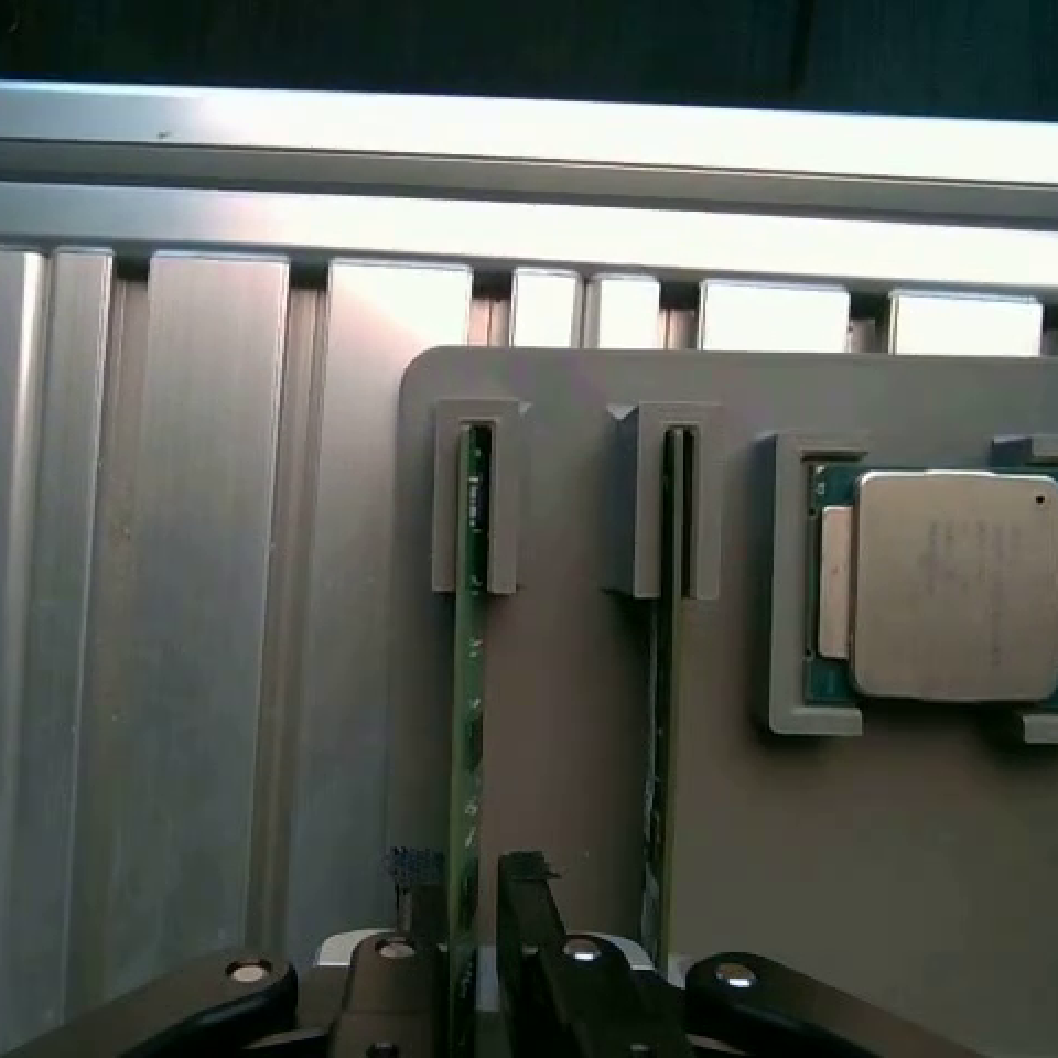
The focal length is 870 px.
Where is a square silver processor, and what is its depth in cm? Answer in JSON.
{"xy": [955, 611], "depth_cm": 16.0}
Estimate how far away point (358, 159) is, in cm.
18.9
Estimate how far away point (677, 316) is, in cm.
18.8
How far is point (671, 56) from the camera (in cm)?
102.1
